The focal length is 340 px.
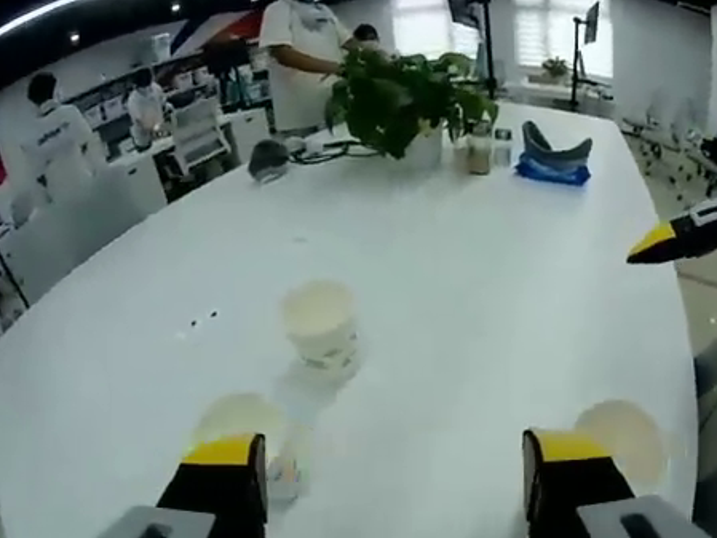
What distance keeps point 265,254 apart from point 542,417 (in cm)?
47.2

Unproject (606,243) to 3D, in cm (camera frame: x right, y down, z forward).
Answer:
(40.3, -4.5, 44.5)

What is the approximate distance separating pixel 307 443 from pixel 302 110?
1.420m

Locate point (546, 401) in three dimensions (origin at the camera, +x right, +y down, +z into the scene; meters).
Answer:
(0.175, 0.125, 0.264)

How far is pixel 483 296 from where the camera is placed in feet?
1.305

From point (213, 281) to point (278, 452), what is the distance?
0.386 m

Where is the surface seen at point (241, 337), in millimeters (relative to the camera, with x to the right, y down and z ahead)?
(-148, 85, 401)

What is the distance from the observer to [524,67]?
4127 millimetres

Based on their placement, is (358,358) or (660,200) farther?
(660,200)

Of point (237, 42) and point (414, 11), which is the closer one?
point (237, 42)

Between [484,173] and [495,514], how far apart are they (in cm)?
70.2

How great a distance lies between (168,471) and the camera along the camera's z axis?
254 mm

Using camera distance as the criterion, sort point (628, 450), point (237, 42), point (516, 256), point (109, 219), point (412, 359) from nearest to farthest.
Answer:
point (628, 450), point (412, 359), point (516, 256), point (109, 219), point (237, 42)

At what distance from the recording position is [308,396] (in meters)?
0.318

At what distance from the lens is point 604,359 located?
0.281m

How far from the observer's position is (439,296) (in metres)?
0.412

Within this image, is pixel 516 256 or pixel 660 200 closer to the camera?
pixel 516 256

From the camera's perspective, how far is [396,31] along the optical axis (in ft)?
15.952

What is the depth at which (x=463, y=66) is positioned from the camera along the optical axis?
62.2 cm

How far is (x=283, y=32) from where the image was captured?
1122 millimetres

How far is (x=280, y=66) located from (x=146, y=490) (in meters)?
1.522

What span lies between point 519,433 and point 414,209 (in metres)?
0.449

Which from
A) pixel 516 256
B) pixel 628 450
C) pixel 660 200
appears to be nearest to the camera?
pixel 628 450
